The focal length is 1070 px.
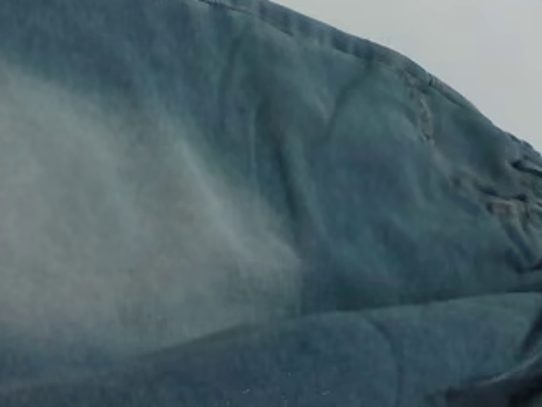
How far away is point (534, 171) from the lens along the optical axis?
0.547 meters

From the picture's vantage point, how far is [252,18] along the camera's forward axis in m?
0.442

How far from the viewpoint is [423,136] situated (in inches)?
19.57

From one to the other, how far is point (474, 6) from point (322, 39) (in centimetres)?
21.7

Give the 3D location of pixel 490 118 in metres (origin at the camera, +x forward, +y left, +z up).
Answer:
(0.585, -0.118, 0.046)

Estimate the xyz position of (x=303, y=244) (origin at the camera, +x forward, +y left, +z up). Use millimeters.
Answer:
(387, -12, -14)

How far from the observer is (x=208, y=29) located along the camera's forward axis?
1.356 ft

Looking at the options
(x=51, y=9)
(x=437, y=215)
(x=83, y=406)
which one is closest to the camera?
(x=83, y=406)

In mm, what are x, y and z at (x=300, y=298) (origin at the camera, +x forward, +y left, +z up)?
(369, -10, -32)

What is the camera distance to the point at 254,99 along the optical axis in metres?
0.411

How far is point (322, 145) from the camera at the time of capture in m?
0.429

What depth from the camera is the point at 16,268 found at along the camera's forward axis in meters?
0.282

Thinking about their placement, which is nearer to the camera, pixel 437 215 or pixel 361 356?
pixel 361 356

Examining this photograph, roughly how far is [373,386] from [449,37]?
32.0 centimetres

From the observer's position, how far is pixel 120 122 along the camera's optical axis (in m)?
0.345

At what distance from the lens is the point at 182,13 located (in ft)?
1.328

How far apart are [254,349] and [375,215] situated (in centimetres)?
13.9

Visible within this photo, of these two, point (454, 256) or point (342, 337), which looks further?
point (454, 256)

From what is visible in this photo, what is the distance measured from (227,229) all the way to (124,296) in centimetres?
6.1

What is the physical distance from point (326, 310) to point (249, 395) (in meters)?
0.089

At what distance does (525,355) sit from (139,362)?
0.608ft

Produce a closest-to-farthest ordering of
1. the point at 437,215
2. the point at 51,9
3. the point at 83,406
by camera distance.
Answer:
the point at 83,406 < the point at 51,9 < the point at 437,215
